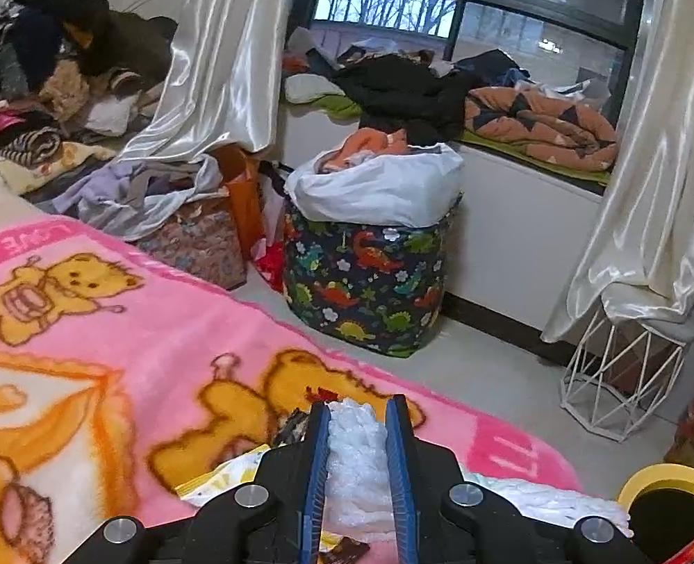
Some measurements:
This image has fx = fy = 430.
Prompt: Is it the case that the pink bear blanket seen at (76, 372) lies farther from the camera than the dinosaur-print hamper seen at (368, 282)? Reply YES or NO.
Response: NO

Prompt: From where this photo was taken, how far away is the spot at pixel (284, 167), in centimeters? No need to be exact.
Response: 172

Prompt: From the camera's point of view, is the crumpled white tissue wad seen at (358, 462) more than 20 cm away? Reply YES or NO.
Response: NO

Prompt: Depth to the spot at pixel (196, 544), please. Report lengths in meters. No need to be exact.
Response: 0.06

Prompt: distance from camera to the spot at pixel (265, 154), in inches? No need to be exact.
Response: 65

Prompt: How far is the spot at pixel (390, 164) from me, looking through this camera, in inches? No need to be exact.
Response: 43

